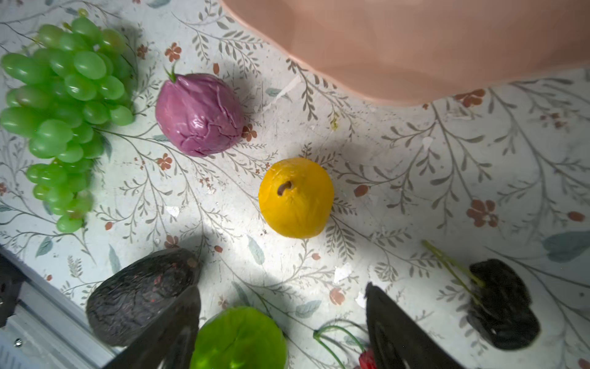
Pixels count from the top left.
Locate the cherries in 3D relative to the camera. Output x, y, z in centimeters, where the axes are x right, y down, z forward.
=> (11.9, 6.3, 11.3)
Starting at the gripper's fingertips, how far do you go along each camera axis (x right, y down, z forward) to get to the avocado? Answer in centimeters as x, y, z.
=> (-10.0, 2.5, 5.1)
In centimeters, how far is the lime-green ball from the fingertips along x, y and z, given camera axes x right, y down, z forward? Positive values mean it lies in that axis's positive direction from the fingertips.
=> (-2.9, 4.7, 4.1)
